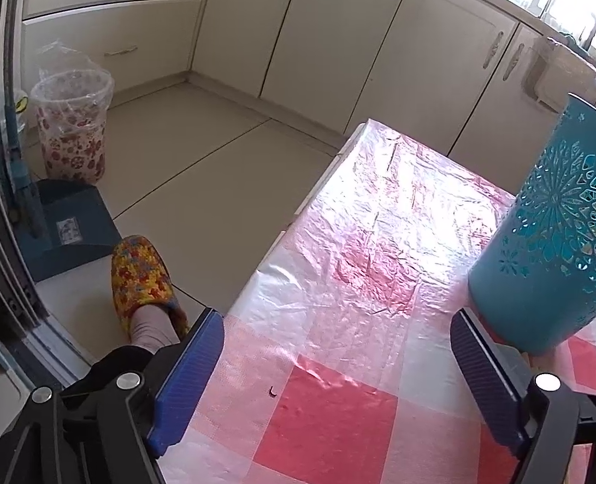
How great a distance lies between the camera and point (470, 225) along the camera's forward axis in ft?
0.968

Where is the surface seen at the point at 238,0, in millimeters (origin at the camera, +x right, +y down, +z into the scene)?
(-254, -905, 1023)

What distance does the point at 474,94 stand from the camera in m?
0.908

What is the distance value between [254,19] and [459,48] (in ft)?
2.443

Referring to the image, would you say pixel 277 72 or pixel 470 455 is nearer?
pixel 470 455

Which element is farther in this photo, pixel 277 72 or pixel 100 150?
pixel 277 72

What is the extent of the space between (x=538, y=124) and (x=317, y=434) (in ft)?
3.823

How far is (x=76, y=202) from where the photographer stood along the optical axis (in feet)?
2.288

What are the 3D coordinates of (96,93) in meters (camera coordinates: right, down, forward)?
(-0.470, -0.325, 0.613)

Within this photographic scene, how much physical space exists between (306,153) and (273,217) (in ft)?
1.267

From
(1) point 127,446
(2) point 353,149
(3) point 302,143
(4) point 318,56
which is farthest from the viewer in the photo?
(3) point 302,143

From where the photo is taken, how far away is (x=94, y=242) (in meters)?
0.638

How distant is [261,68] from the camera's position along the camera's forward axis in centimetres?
116.7

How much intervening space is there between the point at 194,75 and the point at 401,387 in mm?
1479

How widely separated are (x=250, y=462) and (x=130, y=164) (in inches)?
37.45

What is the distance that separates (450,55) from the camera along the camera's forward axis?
873mm

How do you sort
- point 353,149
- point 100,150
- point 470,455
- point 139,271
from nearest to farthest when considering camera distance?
point 470,455 < point 353,149 < point 139,271 < point 100,150

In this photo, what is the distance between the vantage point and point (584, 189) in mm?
129

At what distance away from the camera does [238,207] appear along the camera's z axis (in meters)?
0.895

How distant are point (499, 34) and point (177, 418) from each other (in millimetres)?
1168

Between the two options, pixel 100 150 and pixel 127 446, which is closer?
pixel 127 446

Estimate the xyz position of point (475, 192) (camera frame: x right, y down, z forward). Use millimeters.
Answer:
(206, -56, 350)

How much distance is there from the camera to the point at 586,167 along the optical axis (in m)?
0.126
